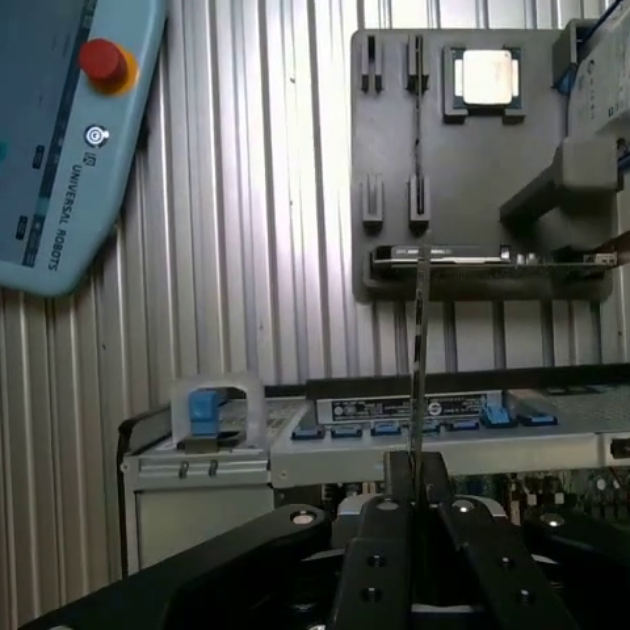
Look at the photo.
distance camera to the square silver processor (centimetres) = 39.7
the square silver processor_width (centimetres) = 5.0
